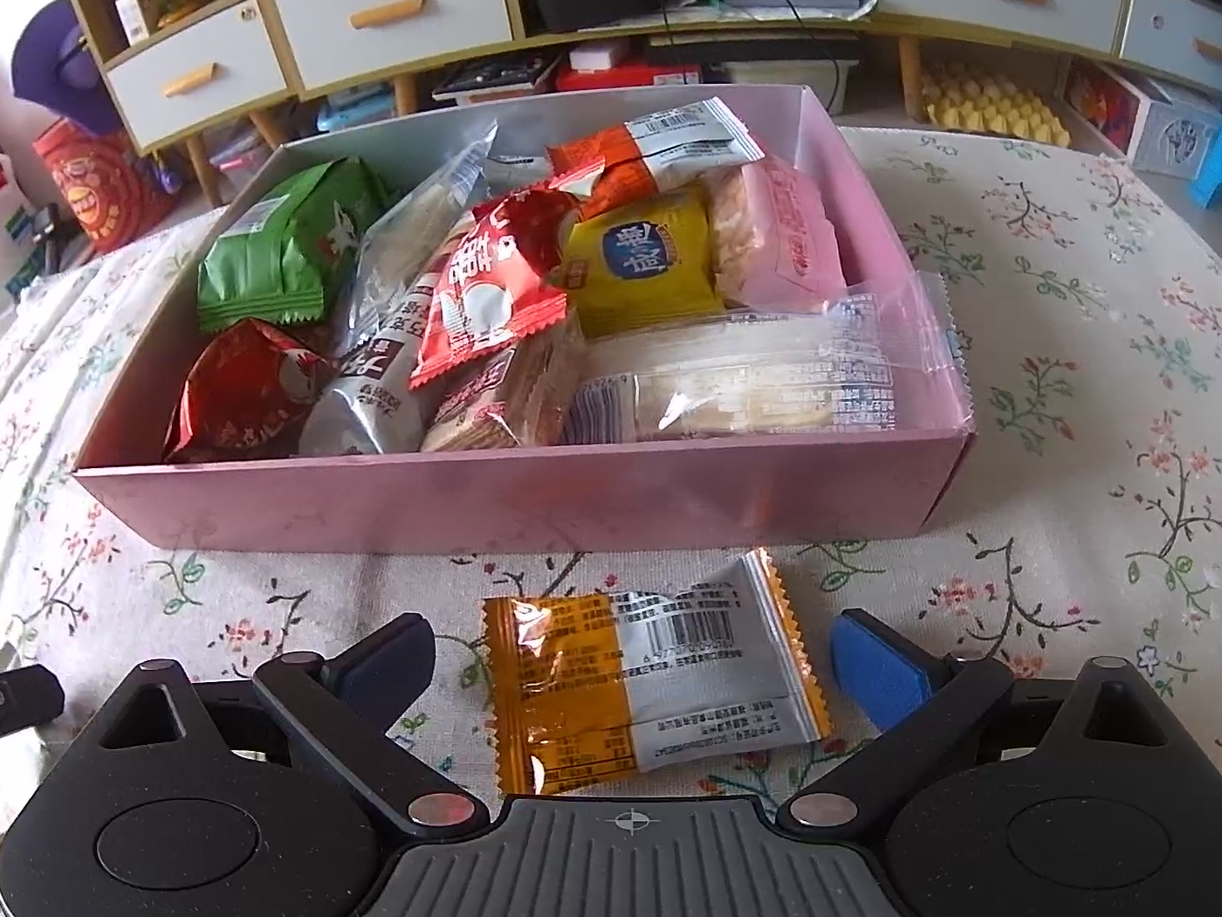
**answer left or right: which way must the floral cloth near [1139, 499] move to be horizontally centred in the image?**
left

**Where is the orange-white packet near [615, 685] relative to the floral cloth near [1139, 499] in the image, left or right?**
left

**Quick one: in the image, is the orange-white packet down or up from the floral cloth near [1139, 499]?**
down

**in this photo, which way does the orange-white packet have to slide to end up at the pink box near [868, 484]: right or left?**
right

**To reach the pink box near [868, 484] in this image, which way should the orange-white packet go vertically?**
up

